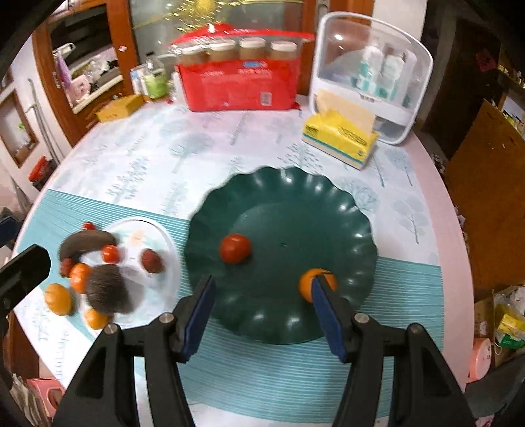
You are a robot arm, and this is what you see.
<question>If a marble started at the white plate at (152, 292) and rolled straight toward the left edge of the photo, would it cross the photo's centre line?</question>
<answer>No.</answer>
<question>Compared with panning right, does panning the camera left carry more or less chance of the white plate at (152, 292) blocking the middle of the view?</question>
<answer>More.</answer>
